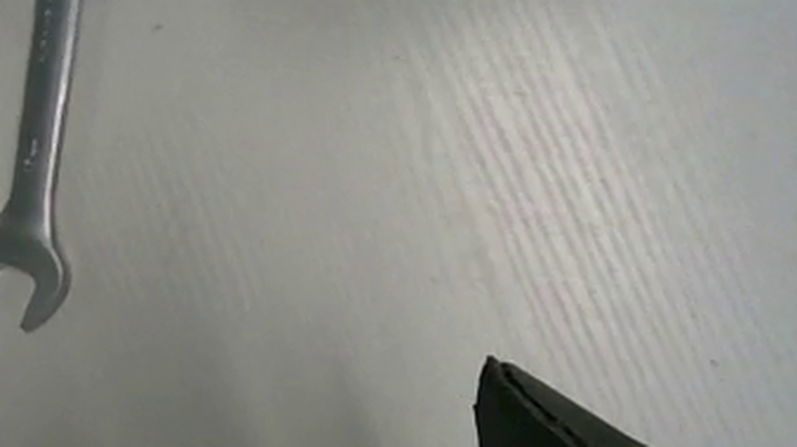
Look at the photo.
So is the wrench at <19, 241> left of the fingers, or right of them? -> Looks like left.
